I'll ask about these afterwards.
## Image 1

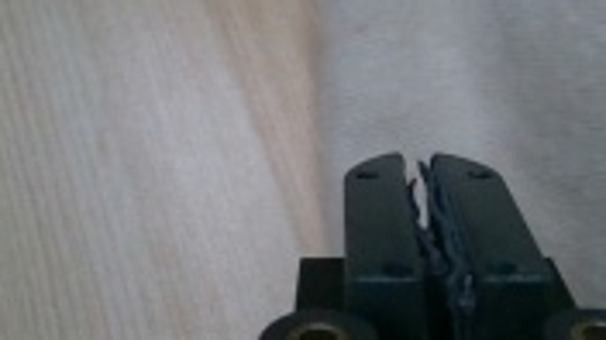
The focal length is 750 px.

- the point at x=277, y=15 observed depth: 0.153 m
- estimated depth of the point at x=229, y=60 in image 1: 0.153 m
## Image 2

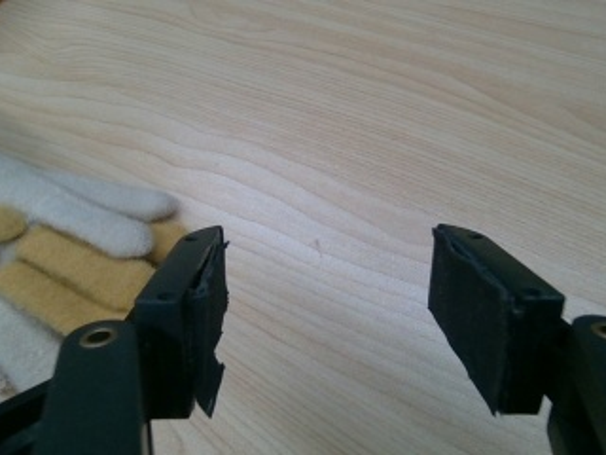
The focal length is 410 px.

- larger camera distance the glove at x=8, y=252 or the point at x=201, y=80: The point at x=201, y=80
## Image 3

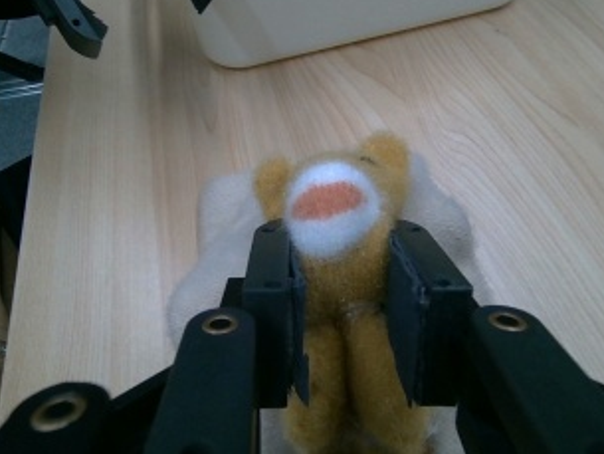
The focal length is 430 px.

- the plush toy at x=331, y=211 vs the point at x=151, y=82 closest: The plush toy at x=331, y=211
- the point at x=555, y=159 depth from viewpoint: 0.262 m
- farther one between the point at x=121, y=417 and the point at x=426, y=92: The point at x=426, y=92
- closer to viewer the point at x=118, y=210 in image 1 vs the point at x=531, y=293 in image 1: The point at x=531, y=293 in image 1
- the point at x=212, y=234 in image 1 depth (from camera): 0.142 m
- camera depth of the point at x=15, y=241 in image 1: 0.153 m
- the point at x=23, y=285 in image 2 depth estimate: 0.169 m
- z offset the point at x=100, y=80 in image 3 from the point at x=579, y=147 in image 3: 0.067 m
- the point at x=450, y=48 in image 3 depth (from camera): 0.322 m
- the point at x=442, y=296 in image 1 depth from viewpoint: 0.079 m
